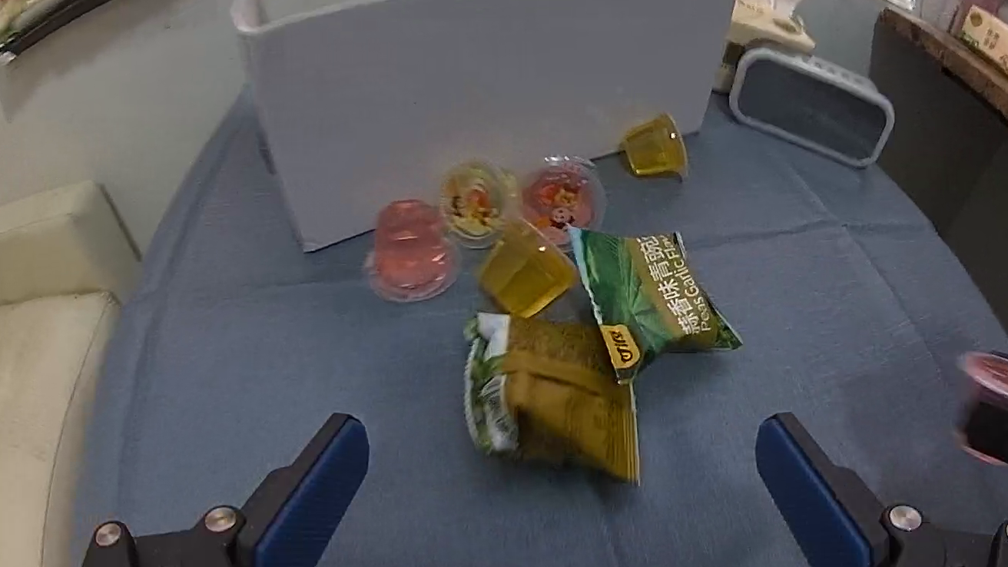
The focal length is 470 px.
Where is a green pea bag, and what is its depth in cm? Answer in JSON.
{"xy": [651, 299], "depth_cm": 19.0}
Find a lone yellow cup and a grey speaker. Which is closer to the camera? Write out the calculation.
Lone yellow cup: pixel (654, 144), depth ≈ 27.3 cm
Grey speaker: pixel (813, 114), depth ≈ 32.4 cm
Compare the depths: 27.3 < 32.4
Answer: lone yellow cup
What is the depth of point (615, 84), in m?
0.258
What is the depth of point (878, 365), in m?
0.206
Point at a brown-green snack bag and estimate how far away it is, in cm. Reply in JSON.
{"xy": [565, 399], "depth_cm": 15.9}
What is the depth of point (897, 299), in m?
0.240
